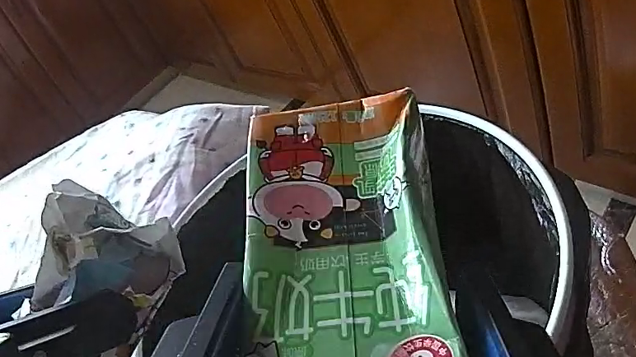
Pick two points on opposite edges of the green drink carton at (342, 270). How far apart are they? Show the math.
Actual size ≈ 4.3 cm
Edge pixels: (245, 287), (440, 253)
Size in pixels = √((440 - 245)² + (287 - 253)²) = 198 px
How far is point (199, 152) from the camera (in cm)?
36.7
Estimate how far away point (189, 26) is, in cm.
129.3
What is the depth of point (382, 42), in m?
0.805
